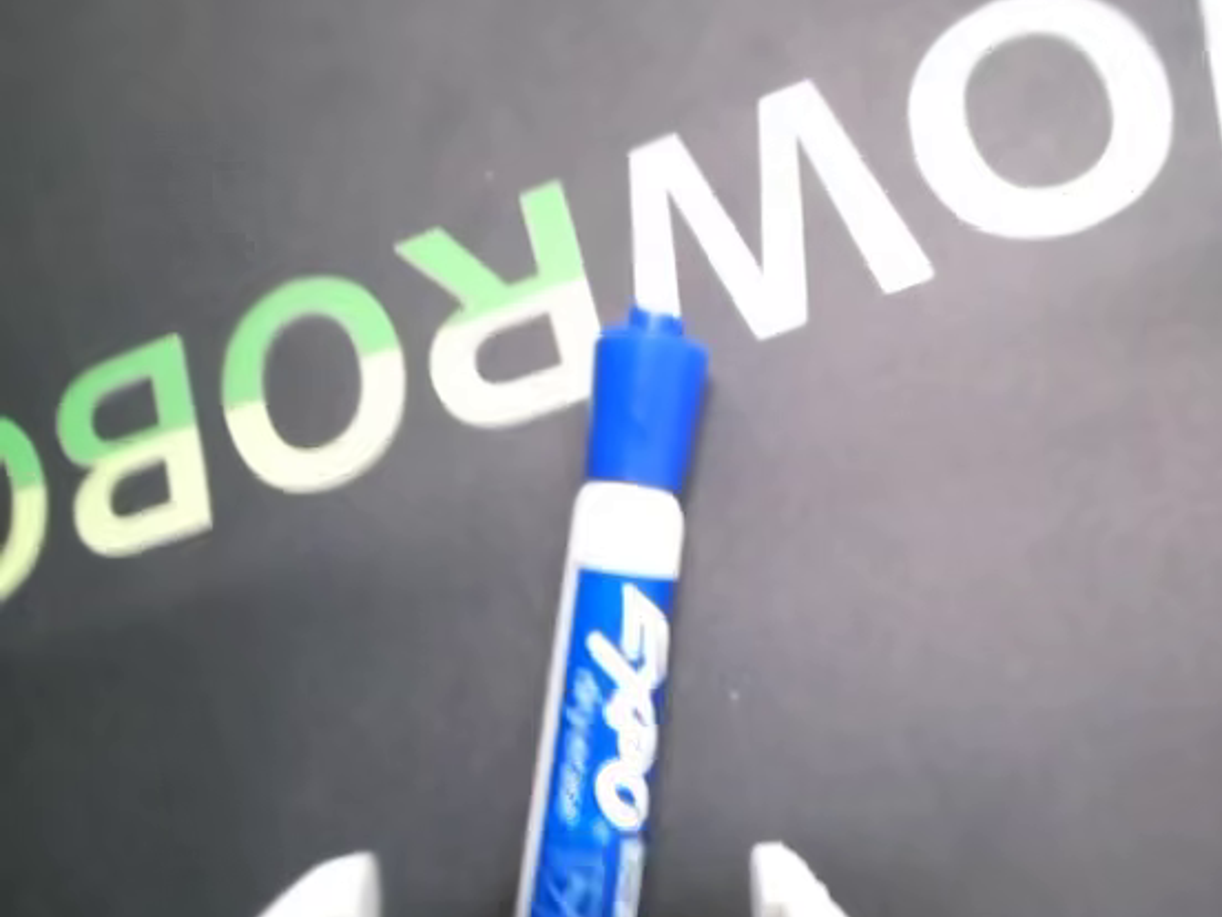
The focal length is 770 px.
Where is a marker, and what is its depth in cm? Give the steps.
Location: (592, 798)
Edge pixels: (550, 673), (662, 687)
Size in pixels = sqrt((662 - 550)**2 + (687 - 673)**2) = 113 px
Actual size ~ 1.7 cm
Depth = focal length * actual size / size in pixels = 770 * 1.7 / 113 = 11.6 cm
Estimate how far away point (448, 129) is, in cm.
14.0
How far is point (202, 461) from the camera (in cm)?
14.6
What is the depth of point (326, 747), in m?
0.14
